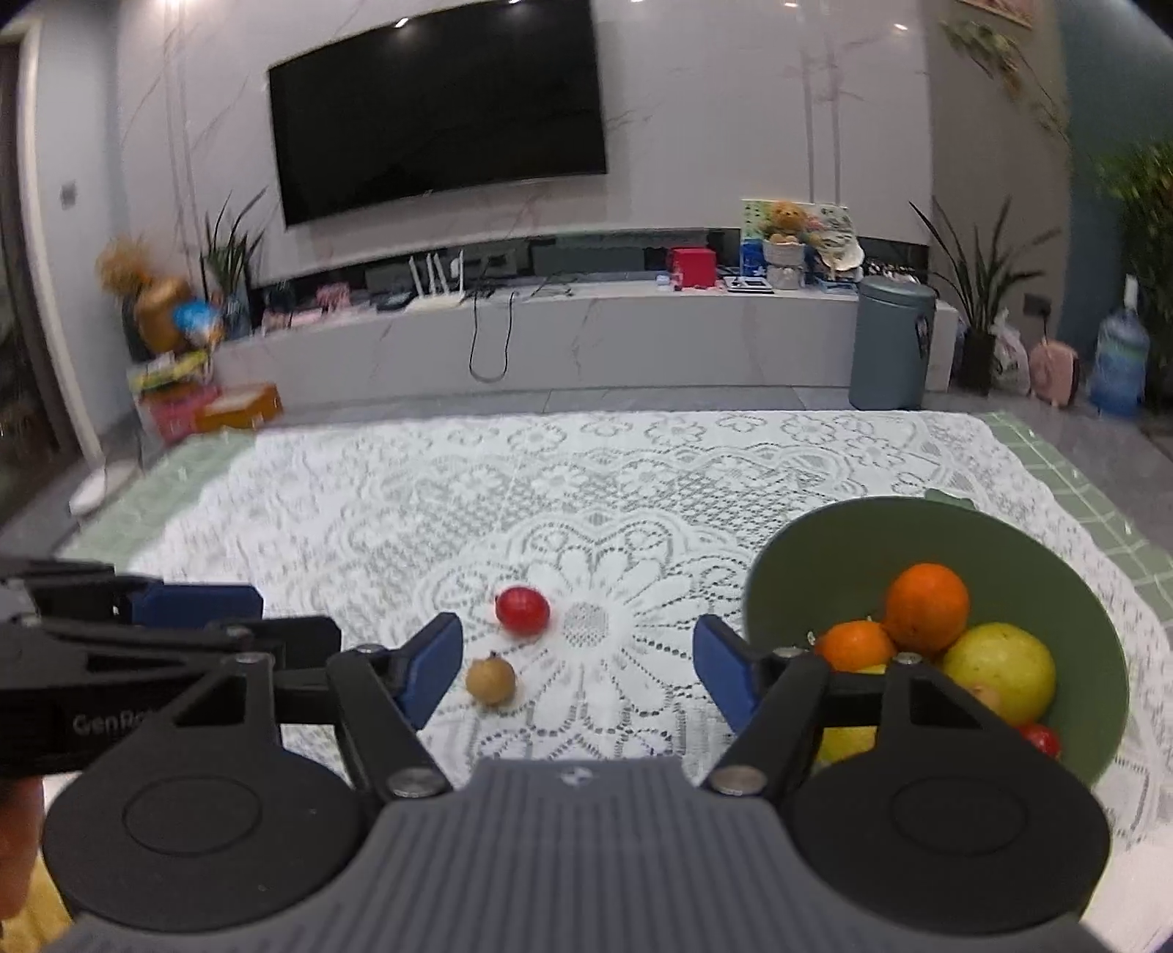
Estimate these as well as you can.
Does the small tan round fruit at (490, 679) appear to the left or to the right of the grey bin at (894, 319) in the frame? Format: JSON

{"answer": "left"}

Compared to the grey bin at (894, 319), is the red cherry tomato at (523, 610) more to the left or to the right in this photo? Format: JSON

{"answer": "left"}

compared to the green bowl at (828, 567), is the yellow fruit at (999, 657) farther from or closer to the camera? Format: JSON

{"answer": "closer"}

